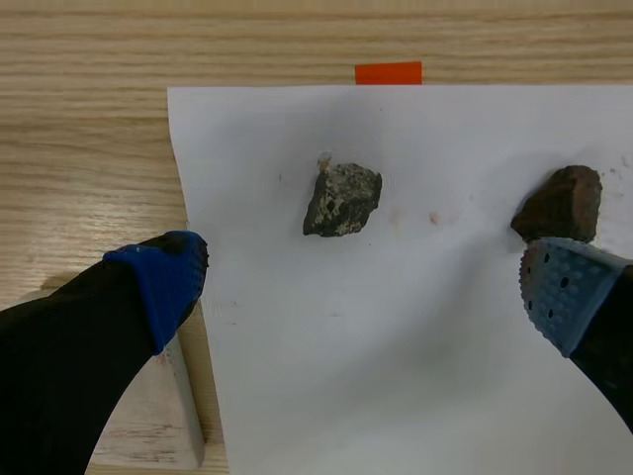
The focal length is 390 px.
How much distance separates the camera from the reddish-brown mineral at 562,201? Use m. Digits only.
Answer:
0.119
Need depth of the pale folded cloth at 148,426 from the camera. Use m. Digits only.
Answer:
0.180
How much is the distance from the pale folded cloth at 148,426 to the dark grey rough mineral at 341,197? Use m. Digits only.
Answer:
0.146
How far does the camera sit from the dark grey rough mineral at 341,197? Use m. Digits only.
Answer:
0.116
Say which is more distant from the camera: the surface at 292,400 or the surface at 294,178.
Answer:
surface at 292,400
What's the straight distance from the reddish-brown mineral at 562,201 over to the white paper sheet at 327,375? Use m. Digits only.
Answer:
0.117
